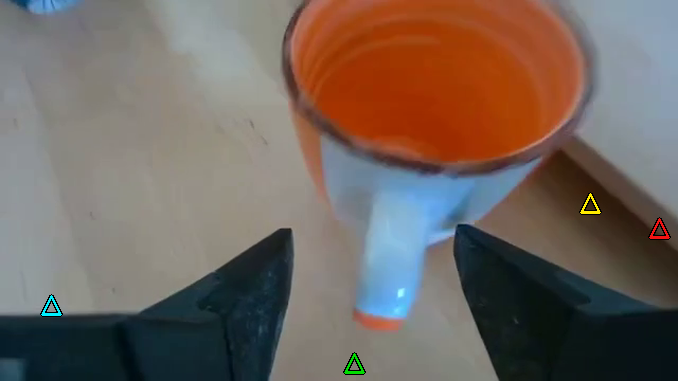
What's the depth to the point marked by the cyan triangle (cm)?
16.4 cm
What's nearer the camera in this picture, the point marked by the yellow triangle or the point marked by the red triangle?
the point marked by the red triangle
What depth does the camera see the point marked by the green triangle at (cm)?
15.3 cm
